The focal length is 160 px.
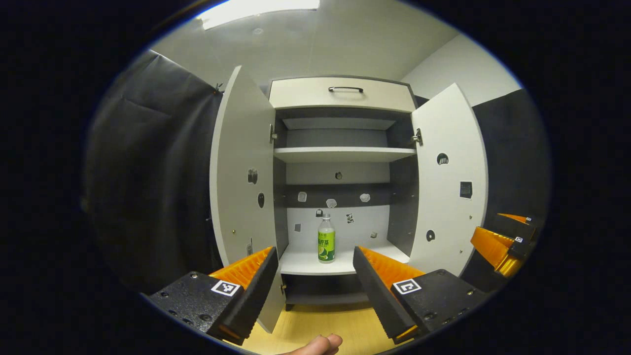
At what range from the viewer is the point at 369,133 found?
2.279ft

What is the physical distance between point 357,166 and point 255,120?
0.513 metres

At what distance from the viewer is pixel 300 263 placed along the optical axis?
510 mm

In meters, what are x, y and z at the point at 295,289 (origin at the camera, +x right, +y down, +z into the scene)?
(-0.086, 0.538, 0.529)

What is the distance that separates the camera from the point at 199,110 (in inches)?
22.44

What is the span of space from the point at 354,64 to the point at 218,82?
1.669m

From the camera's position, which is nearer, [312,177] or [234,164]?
[234,164]

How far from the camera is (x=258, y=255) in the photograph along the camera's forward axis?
125mm

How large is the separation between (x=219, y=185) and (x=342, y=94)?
18.10 inches

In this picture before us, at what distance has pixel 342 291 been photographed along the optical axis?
0.501 m

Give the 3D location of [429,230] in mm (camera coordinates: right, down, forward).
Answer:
(326, 163, 339)

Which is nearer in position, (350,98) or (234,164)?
(234,164)

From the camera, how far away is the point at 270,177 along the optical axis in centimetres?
42.9

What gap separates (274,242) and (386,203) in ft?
1.763

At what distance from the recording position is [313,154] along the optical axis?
51.9 cm

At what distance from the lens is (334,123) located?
617 millimetres

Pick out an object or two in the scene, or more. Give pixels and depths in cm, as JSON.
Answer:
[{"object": "cabinet", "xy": [342, 93], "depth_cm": 43.5}]

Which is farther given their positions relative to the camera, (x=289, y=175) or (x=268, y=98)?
(x=289, y=175)
